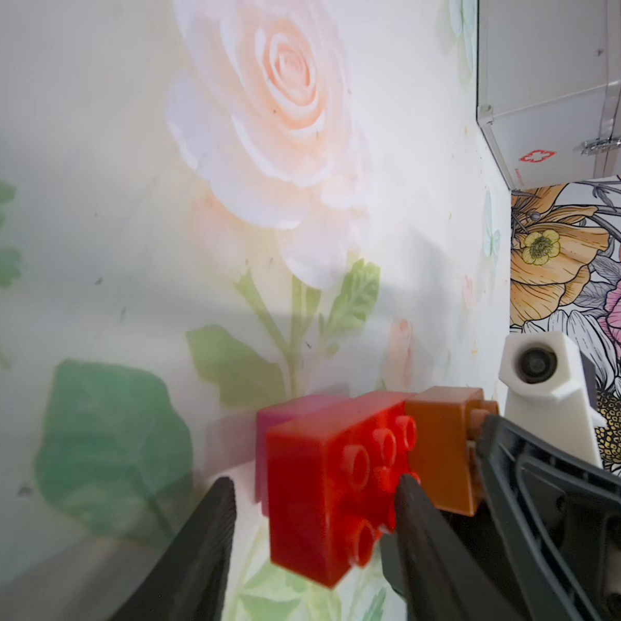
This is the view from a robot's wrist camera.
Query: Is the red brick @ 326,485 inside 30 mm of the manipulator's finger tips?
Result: Yes
